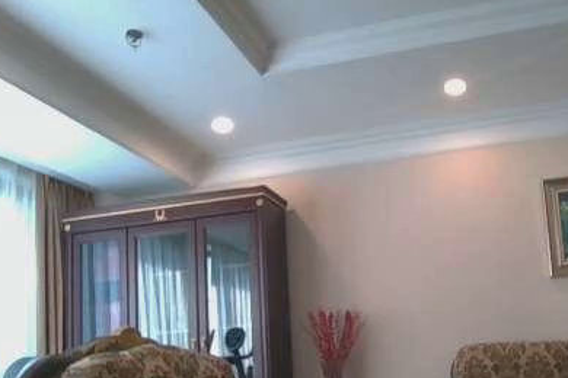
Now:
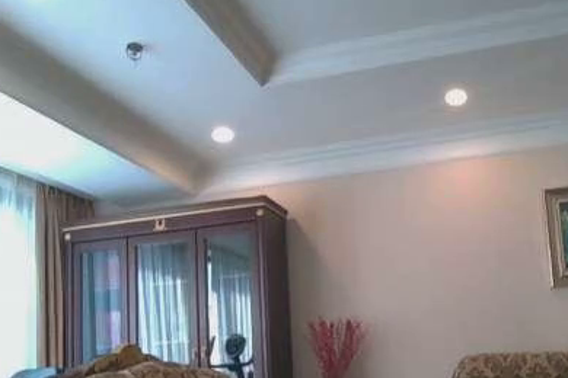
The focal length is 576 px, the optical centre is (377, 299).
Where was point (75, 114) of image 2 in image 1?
[74, 102]
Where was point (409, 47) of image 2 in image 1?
[408, 35]
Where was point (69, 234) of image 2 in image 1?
[68, 225]
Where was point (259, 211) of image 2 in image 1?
[259, 201]
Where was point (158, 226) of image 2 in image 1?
[157, 216]
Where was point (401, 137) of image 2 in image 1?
[400, 128]
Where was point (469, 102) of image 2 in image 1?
[468, 92]
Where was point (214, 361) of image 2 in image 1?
[214, 352]
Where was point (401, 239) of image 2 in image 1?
[400, 229]
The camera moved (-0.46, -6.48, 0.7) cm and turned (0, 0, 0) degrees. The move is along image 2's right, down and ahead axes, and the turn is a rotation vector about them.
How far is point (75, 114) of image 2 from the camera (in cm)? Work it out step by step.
In image 1: (74, 102)
Lens distortion: small
Corrected for the turn = (74, 102) rotated by (0, 0, 0) degrees = (74, 102)
Shift in y = 102 - 114 = -12 px
Pixels from centre = 102 - 299 = -197 px
Depth = (focal length * move down - pixels from centre * move ahead) / shift = (576 * (-6.48) - (-197) * 0.7) / (-12) = (-3732.48 - (-137.9)) / (-12) = -3594.58 / (-12) = 299.5 cm
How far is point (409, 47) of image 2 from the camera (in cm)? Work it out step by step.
In image 1: (408, 35)
Lens distortion: small
Corrected for the turn = (408, 35) rotated by (0, 0, 0) degrees = (408, 35)
Shift in y = 35 - 47 = -12 px
Pixels from centre = 35 - 299 = -264 px
Depth = (focal length * move down - pixels from centre * move ahead) / shift = (576 * (-6.48) - (-264) * 0.7) / (-12) = (-3732.48 - (-184.8)) / (-12) = -3547.68 / (-12) = 295.6 cm
